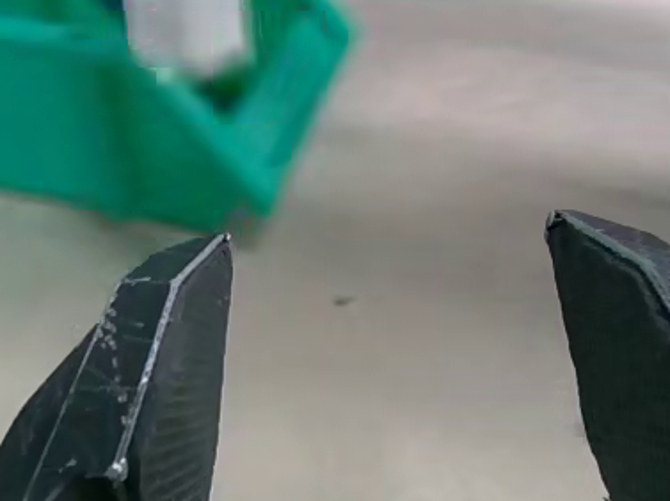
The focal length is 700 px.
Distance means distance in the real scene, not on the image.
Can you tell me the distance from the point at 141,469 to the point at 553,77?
12.03 inches

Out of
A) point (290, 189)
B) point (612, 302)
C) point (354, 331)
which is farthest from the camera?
point (290, 189)

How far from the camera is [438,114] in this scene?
0.989 feet

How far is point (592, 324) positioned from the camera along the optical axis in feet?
0.289

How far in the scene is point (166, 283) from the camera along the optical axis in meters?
0.076

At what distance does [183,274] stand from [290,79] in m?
0.196

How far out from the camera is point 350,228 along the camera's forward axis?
249 mm

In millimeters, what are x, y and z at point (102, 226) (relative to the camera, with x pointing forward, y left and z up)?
(251, 84, 9)

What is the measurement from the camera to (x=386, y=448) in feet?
0.610

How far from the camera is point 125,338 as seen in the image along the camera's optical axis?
0.230ft

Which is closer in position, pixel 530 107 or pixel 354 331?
pixel 354 331

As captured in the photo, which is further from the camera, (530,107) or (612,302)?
(530,107)

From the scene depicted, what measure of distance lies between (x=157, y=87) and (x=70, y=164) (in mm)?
62

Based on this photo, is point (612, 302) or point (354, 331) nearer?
point (612, 302)

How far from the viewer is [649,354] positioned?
72 mm

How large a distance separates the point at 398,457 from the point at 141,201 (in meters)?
0.129

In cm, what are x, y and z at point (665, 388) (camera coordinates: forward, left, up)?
(6.9, -3.2, -1.3)

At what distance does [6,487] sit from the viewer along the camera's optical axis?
5.9cm

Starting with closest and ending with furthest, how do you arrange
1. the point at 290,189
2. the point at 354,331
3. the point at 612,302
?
1. the point at 612,302
2. the point at 354,331
3. the point at 290,189

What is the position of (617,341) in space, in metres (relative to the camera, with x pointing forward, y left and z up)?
(0.080, -0.032, -0.010)

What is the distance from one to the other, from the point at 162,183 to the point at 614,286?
18.5 centimetres

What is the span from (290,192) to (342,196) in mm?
20

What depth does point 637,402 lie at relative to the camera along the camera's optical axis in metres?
0.075
